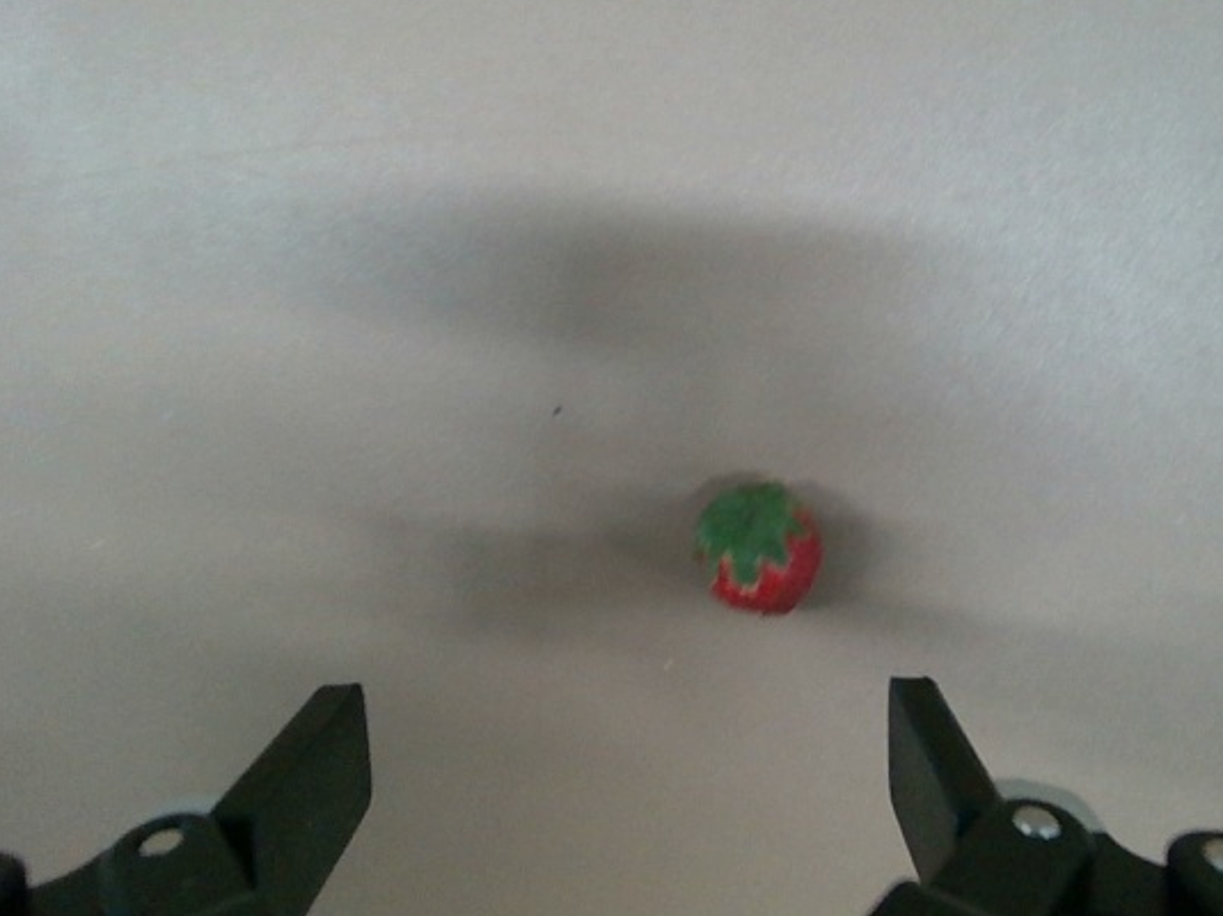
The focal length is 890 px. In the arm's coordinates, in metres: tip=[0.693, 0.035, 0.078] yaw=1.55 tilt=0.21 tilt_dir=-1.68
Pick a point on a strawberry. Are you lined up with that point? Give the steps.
Strawberry: at (756, 532)
Where the gripper would land: (706, 563)
Error right in the image ~ 0.017 m
Error up in the image ~ 0.016 m
Image right, in the arm's axes = (cos(yaw), sin(yaw)) = (cos(1.55), sin(1.55)) = (0.021, 1.000)
Image up, in the arm's axes = (-sin(yaw), cos(yaw)) = (-1.000, 0.021)
Move = error right * image right + error up * image up = 0.017 * (0.021, 1.000) + 0.016 * (-1.000, 0.021) = (-0.016, 0.017) m
New position = tip + move = (0.693, 0.035) + (-0.016, 0.017) = (0.677, 0.052) m
Distance to move = sqrt((-0.016)**2 + 0.017**2) = 0.023 m
Lined up (within 0.02 m)? 0.023 >= 0.02, so no
